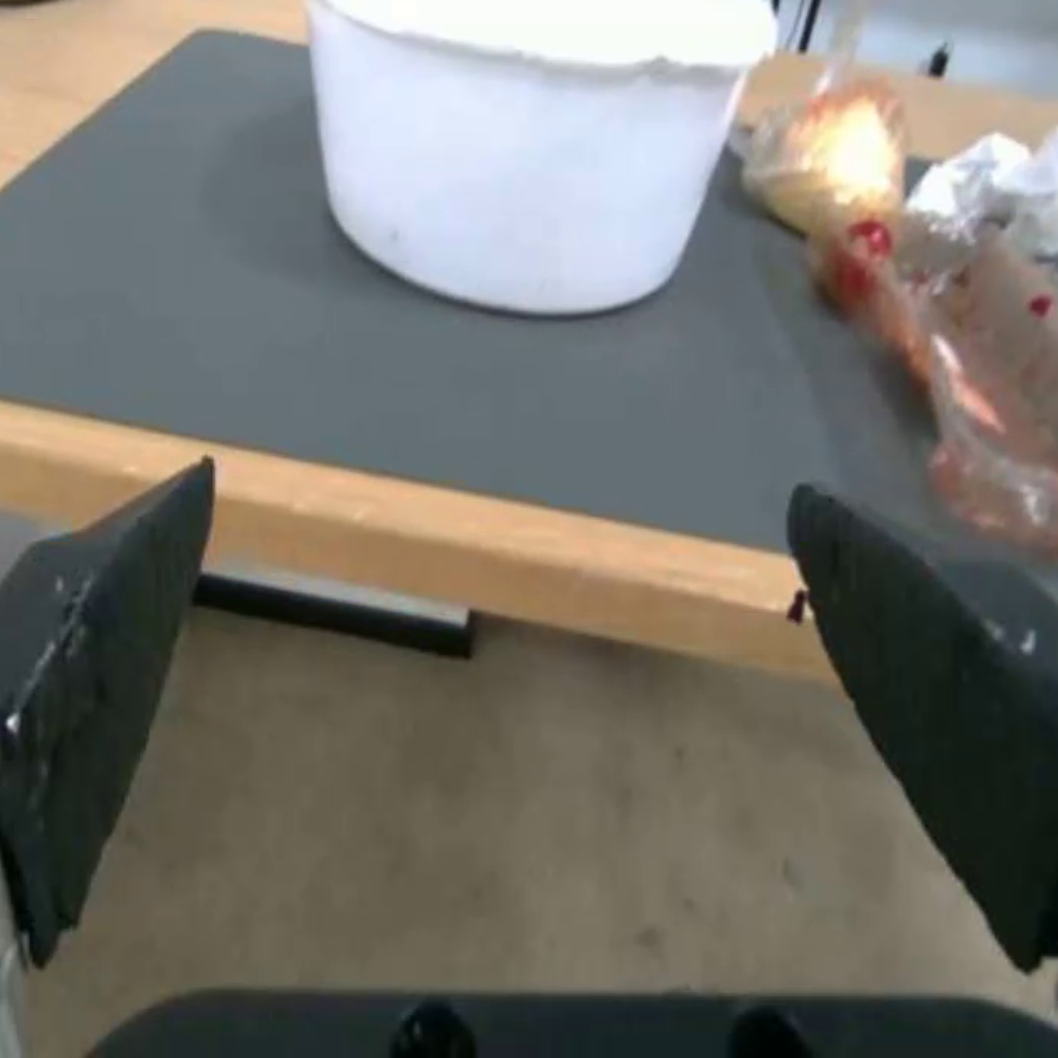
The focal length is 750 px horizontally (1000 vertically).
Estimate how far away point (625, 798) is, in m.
1.114
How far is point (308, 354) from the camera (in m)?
0.317
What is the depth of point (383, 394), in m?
0.305
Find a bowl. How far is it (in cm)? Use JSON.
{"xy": [534, 136], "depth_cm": 29.7}
